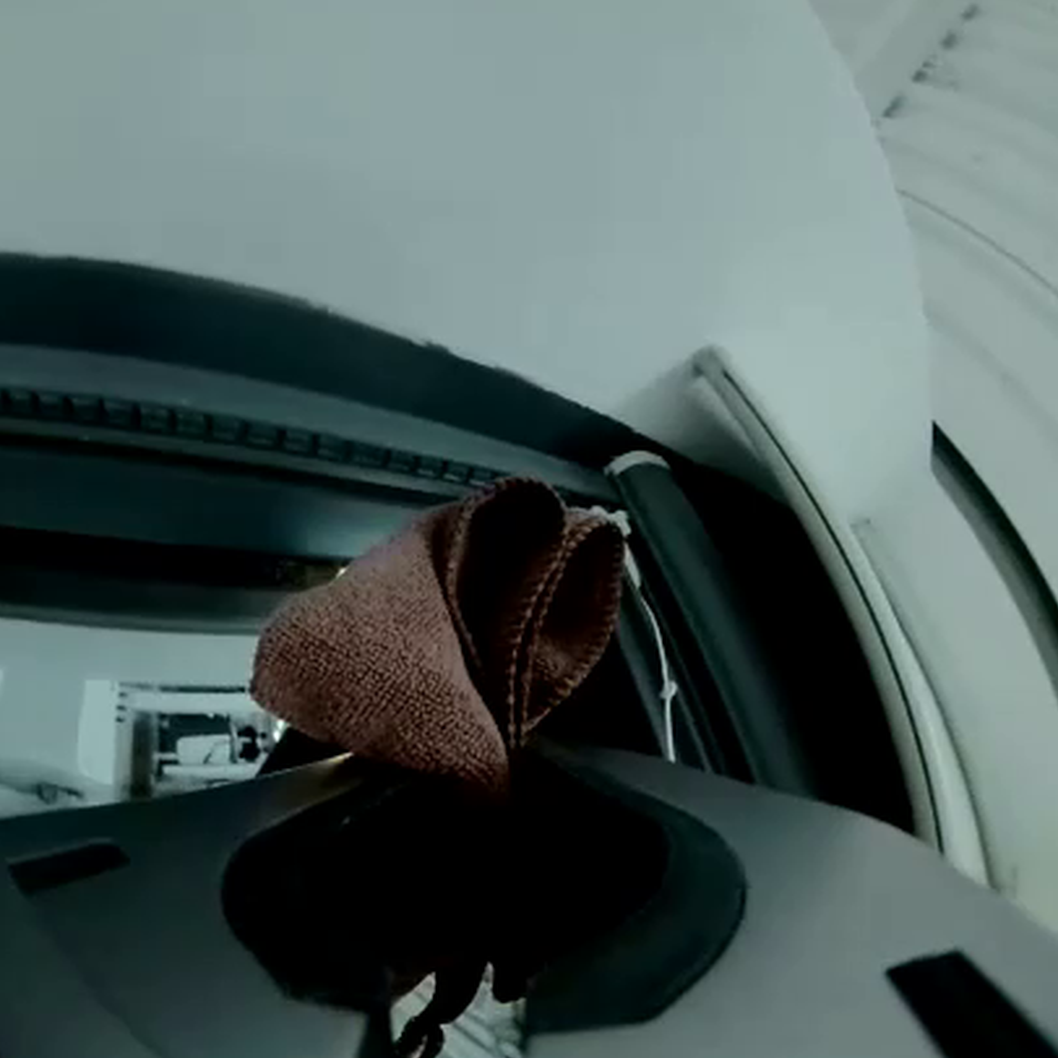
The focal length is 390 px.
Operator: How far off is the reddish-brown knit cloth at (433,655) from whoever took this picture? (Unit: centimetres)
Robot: 8.8 centimetres
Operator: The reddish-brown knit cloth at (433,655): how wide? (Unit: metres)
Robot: 0.065 metres
